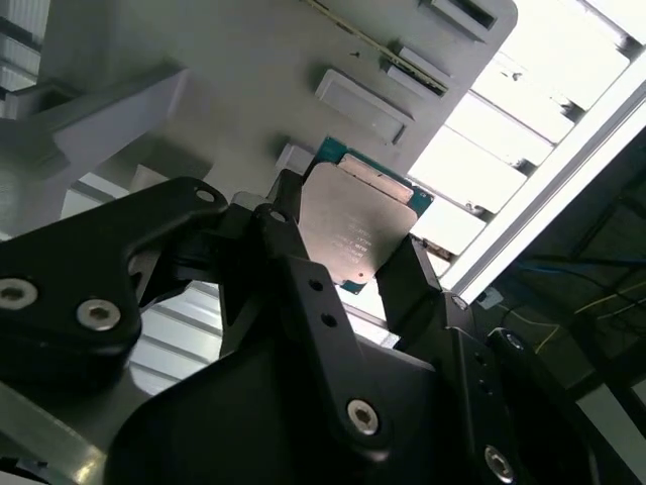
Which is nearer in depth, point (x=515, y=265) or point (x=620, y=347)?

point (x=515, y=265)

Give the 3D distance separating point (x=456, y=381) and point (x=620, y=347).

about 1.744 meters

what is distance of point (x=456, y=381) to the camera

about 0.085 meters

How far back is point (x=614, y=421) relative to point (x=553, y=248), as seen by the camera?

about 0.270 meters

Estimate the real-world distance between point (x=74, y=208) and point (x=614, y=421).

about 1.847 meters

